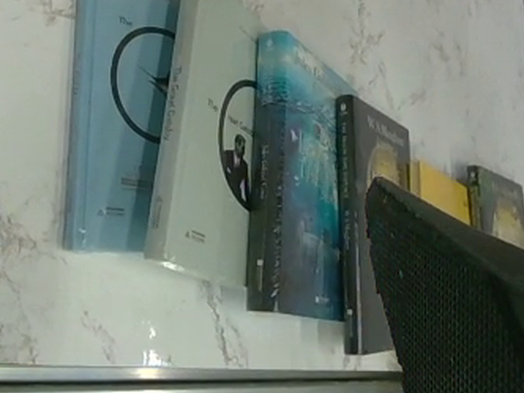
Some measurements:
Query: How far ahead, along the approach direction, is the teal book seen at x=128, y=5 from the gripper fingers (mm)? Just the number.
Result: 279
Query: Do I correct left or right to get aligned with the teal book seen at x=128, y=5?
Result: left
